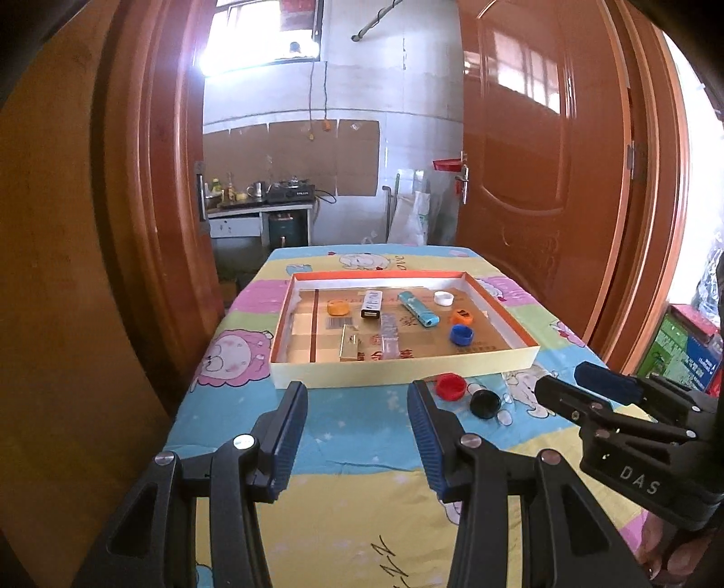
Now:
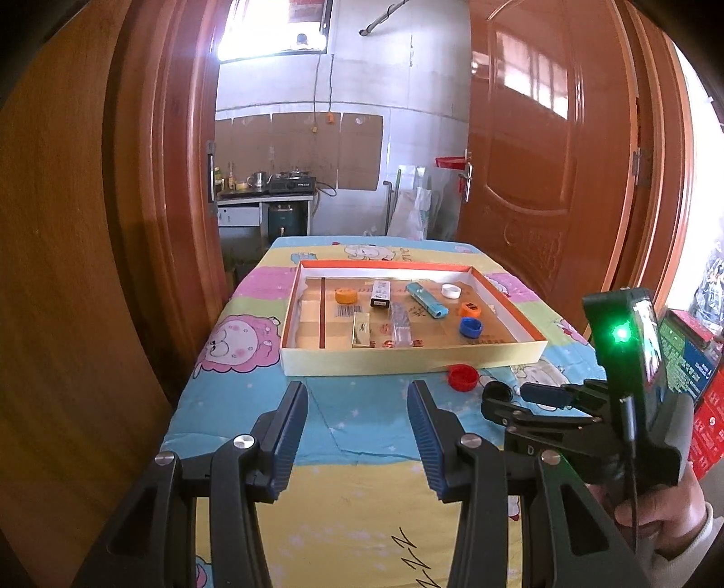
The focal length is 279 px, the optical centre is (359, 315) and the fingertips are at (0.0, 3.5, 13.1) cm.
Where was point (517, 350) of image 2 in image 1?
[509, 357]
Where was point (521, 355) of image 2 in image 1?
[513, 361]
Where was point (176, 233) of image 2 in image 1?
[167, 251]
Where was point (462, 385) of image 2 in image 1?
[450, 394]
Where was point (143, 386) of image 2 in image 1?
[141, 399]
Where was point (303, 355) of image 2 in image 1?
[292, 369]
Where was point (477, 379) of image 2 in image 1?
[466, 388]
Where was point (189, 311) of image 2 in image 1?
[183, 325]
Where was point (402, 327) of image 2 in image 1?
[390, 338]
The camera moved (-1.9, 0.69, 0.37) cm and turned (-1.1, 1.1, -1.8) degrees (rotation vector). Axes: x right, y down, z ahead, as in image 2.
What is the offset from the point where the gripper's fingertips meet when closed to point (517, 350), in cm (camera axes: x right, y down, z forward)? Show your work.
Match in image 1: (509, 357)
Lens distortion: too large to triangulate
Estimated depth ≈ 27.3 cm
Right of the camera ≈ 17.6 cm
Down from the camera ≈ 3.9 cm
Offset = (right, down, depth) - fingertips = (17.6, 3.9, 27.3) - (0.0, 3.5, 13.1) = (17.6, 0.4, 14.2) cm
Between the fingers? no
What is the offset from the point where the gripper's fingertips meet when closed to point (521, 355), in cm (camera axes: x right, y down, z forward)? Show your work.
Match in image 1: (513, 361)
Lens distortion: too large to triangulate
Estimated depth ≈ 27.9 cm
Right of the camera ≈ 18.6 cm
Down from the camera ≈ 4.6 cm
Offset = (right, down, depth) - fingertips = (18.6, 4.6, 27.9) - (0.0, 3.5, 13.1) = (18.6, 1.1, 14.8) cm
Between the fingers? no
